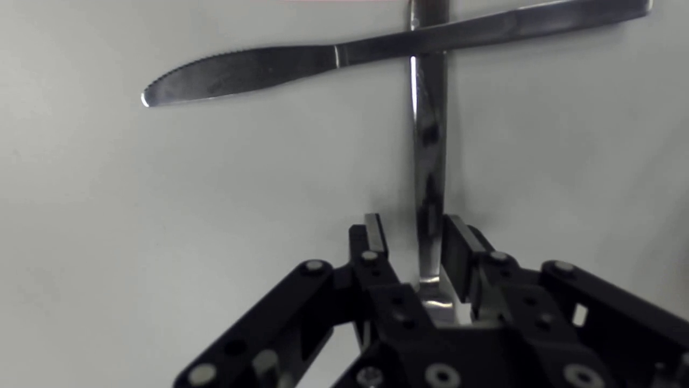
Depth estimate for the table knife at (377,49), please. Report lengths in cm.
Somewhere near 15.0 cm.

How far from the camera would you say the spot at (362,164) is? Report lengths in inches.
Close to 6.5 in.

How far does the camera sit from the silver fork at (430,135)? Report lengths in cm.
I'd estimate 15.5 cm.

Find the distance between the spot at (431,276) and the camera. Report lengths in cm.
The spot at (431,276) sits about 17.6 cm away.

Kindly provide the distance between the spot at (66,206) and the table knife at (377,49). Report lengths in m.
Around 0.171 m.

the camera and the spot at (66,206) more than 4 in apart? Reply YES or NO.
YES

